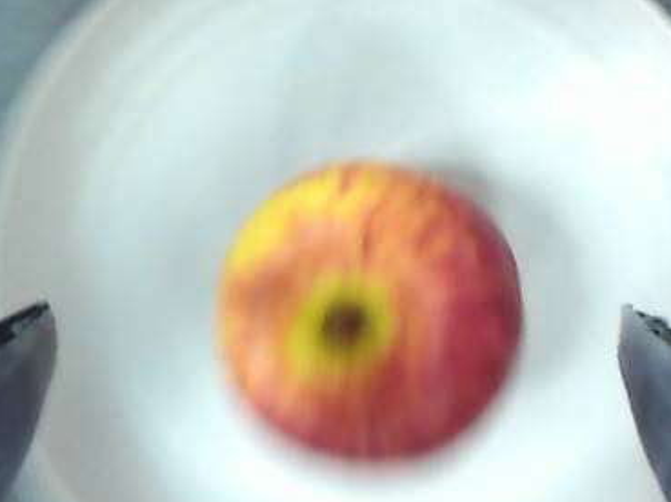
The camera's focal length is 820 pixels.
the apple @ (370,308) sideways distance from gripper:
Right by 0.3 cm.
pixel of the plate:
(542,62)
